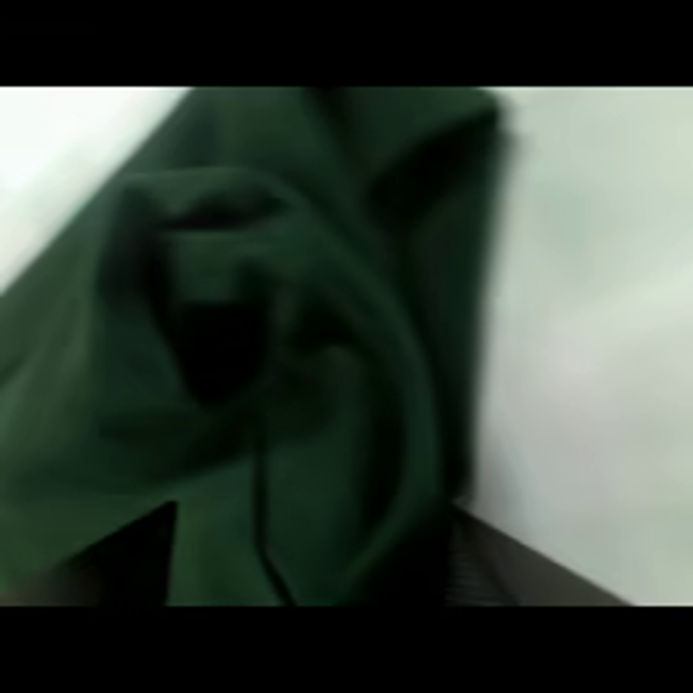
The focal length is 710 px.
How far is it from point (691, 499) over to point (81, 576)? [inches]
4.5 in
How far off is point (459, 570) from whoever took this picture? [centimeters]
15.7 cm
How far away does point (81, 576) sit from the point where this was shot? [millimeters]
144 mm
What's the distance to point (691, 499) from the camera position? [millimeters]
124 mm
